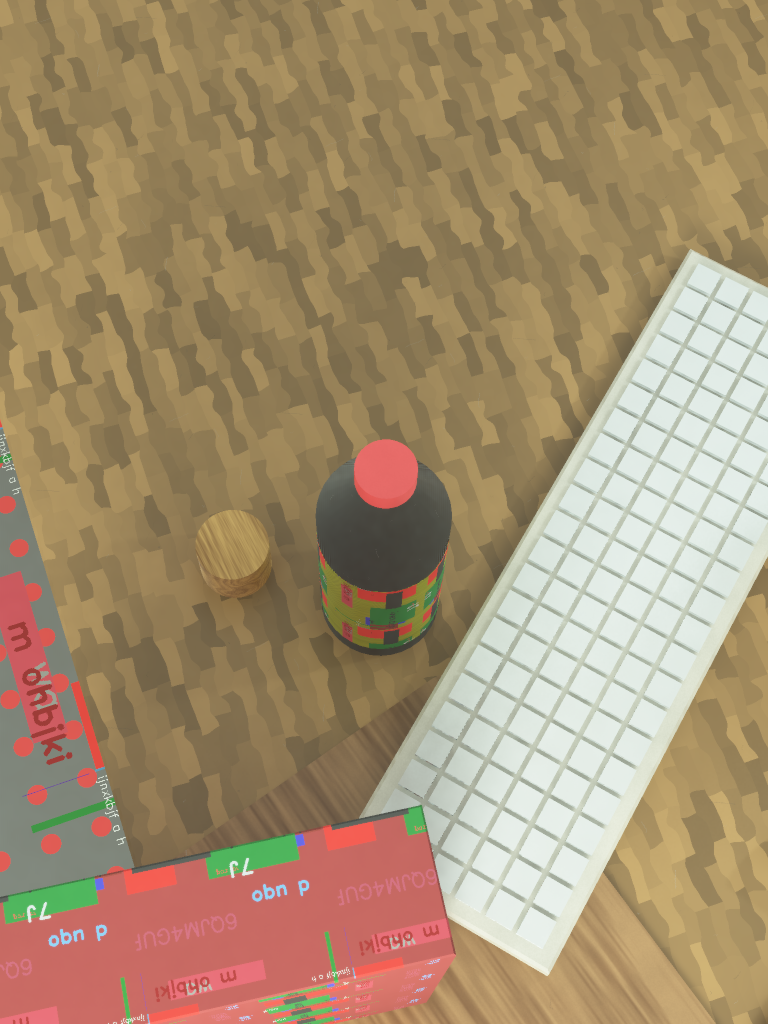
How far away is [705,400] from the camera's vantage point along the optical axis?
3.232 ft

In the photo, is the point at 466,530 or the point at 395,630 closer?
the point at 395,630

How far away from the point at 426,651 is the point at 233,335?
0.23 metres

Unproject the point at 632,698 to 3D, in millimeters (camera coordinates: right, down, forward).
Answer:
(140, 105, 920)

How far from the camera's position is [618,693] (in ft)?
3.02

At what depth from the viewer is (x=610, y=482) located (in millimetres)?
966

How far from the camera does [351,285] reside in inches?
40.54

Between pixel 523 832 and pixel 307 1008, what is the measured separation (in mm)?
216

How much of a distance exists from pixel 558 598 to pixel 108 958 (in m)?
0.40

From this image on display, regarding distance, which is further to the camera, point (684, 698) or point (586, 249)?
point (586, 249)

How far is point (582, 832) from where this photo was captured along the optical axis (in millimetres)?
894

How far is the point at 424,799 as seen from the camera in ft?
2.96

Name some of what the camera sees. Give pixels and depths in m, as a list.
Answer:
- cylinder (234,553): 0.930 m

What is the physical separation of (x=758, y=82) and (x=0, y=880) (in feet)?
3.23

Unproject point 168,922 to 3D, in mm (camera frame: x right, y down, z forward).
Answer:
(-82, 155, 618)

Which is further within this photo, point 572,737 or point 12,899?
point 572,737

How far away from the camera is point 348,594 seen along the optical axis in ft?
2.79

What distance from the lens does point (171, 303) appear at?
1.02 metres
